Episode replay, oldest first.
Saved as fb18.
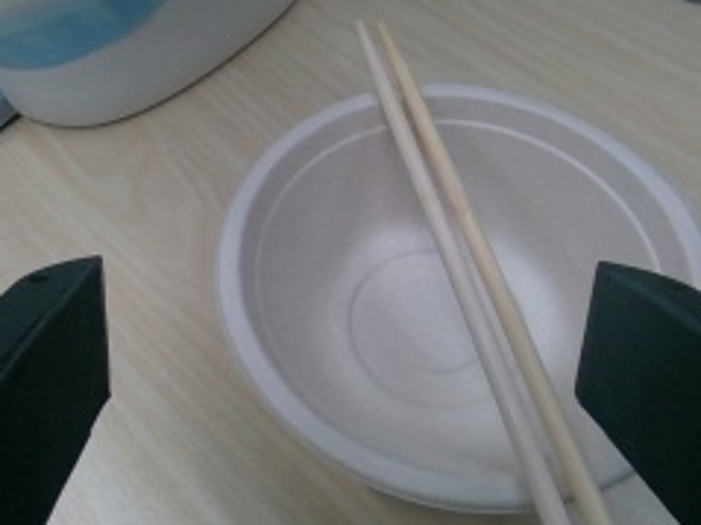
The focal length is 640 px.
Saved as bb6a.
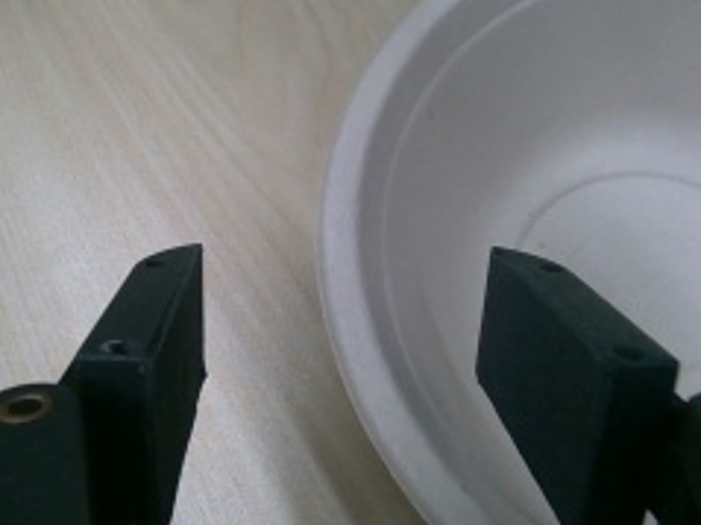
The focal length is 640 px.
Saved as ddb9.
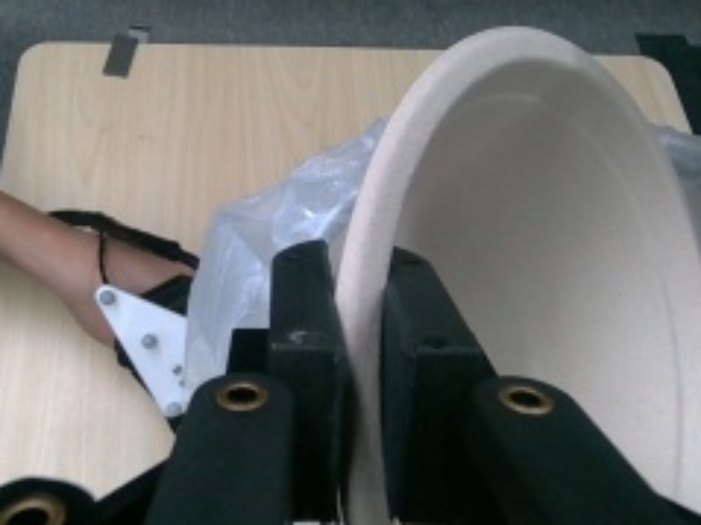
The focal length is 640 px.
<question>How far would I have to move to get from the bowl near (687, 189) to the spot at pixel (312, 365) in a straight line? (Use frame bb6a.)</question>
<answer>9.3 cm</answer>
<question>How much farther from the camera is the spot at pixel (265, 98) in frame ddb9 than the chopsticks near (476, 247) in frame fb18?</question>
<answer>36.9 cm</answer>
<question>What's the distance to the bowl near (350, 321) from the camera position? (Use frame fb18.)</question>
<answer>21.5 cm</answer>
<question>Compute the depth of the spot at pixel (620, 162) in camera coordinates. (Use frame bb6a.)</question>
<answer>15.3 cm</answer>
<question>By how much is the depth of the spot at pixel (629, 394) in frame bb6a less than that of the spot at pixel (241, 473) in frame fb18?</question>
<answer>11.5 cm</answer>
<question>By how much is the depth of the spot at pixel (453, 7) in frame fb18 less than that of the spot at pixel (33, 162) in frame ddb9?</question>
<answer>17.4 cm</answer>
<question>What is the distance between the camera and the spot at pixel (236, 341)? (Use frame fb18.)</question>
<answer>16.1 cm</answer>
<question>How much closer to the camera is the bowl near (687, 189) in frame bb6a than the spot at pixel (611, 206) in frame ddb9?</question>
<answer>2.7 cm</answer>
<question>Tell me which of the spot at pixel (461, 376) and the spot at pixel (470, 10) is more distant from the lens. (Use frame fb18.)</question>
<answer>the spot at pixel (470, 10)</answer>
